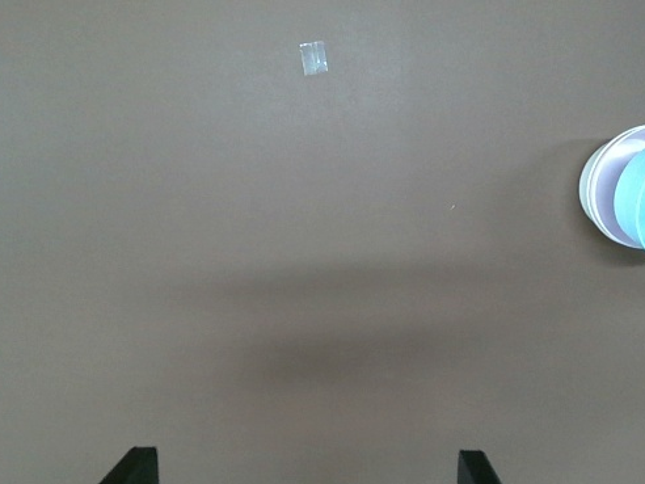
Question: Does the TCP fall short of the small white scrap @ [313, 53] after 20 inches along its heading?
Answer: Nope

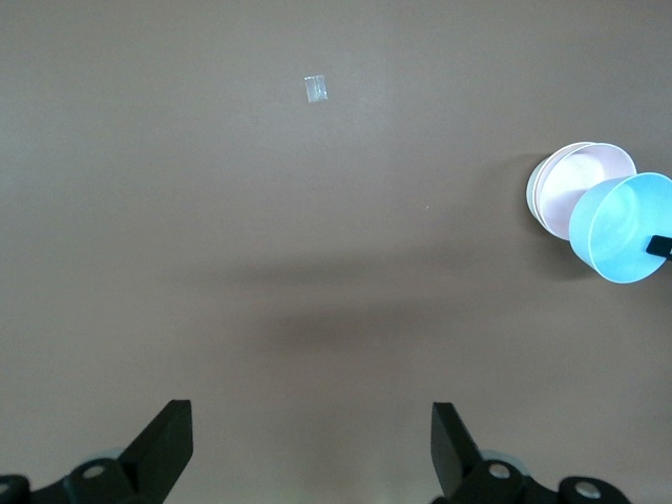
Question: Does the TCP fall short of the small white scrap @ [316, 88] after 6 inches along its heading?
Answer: Yep

